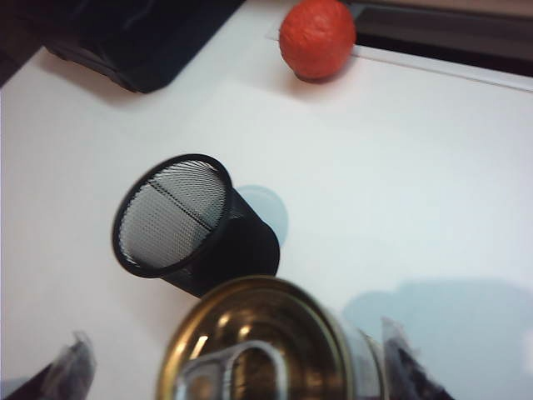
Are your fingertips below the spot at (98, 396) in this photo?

No.

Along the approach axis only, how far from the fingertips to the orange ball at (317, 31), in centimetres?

Something like 31.2 centimetres.

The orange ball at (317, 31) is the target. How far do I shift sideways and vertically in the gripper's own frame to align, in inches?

It's 1.8 inches to the right and 1.2 inches up in the gripper's frame.

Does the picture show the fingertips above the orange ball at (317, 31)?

No.

